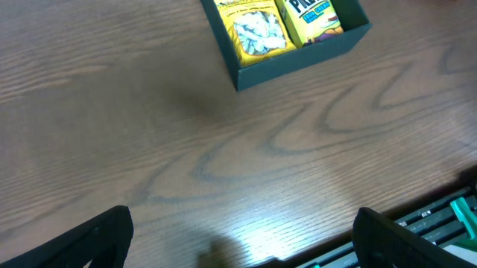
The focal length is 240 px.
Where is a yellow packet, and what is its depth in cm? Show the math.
Pixel: (250, 16)
Edges: (228, 35), (279, 14)
Apparent span = √((279 - 228)² + (35 - 14)²) = 55 px
Physical span ≈ 8.8 cm
Depth = focal length · physical span / apparent span = 240 · 8.8 / 55 = 38.4 cm
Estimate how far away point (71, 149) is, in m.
0.366
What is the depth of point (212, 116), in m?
0.381
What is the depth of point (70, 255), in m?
0.063
